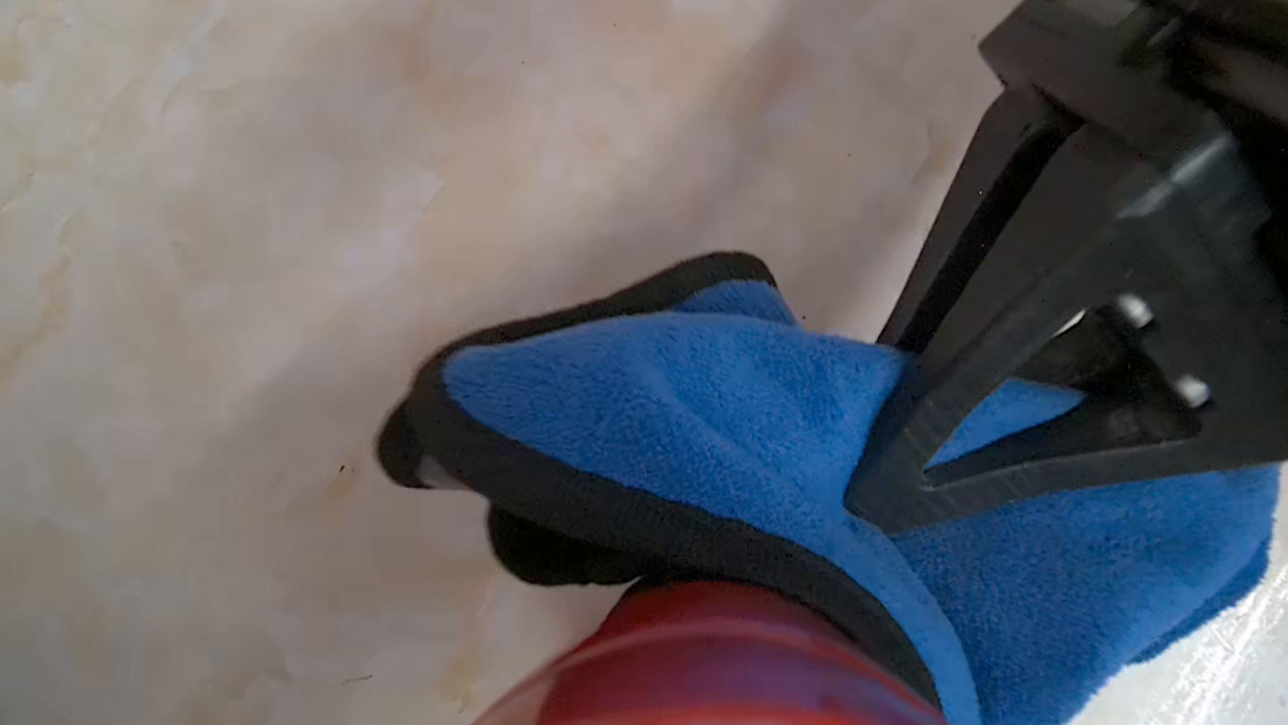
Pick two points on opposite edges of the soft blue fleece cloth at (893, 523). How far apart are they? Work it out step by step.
Real span ≈ 14.9 cm
Edges: (449, 362), (1189, 631)
Span in the image = sqrt((1189 - 449)^2 + (631 - 362)^2) = 787 px
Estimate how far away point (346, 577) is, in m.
0.26
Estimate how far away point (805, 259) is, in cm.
28.2
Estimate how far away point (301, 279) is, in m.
0.29
